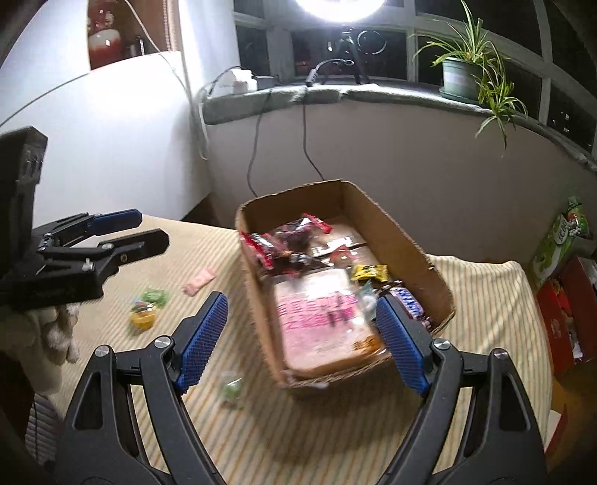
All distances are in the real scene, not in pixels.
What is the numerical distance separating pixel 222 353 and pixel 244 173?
55.5cm

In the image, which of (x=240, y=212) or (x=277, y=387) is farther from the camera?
(x=240, y=212)

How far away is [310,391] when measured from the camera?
0.16m

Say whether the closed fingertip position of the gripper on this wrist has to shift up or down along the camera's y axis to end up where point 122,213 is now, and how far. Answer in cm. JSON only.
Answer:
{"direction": "up", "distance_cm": 5.8}

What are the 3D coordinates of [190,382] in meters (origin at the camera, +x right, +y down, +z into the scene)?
(-0.039, 0.052, 0.062)

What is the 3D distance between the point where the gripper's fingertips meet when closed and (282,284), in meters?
0.11

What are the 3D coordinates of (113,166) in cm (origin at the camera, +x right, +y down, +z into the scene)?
(-44.5, -16.6, 39.6)

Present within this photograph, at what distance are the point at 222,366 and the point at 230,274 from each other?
0.13 m

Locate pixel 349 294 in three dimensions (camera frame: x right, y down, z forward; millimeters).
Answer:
(48, 57, 214)

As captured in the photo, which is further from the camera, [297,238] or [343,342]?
[297,238]

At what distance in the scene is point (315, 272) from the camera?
241mm

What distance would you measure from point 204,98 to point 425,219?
73.7cm

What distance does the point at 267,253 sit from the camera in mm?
237

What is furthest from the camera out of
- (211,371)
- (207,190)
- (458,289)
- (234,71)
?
(207,190)

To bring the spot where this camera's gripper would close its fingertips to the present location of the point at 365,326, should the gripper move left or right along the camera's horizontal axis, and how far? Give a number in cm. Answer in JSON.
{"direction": "right", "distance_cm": 5.6}

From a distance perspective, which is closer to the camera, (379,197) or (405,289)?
(405,289)

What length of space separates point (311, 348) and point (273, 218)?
0.705 feet

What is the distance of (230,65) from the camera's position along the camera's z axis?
0.67 meters

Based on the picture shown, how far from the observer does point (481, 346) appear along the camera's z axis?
0.17 m

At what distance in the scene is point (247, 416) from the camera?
16.0 centimetres

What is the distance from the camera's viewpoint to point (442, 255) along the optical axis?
0.61 metres

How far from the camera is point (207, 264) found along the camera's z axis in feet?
1.04

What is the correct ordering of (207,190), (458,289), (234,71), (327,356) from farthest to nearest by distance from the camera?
(207,190)
(234,71)
(458,289)
(327,356)

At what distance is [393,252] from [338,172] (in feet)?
1.20

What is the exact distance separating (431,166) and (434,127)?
10.0 cm

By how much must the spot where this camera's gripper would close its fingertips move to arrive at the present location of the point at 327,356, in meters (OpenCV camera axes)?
(0.021, 0.060, 0.035)

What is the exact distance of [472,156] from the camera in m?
0.41
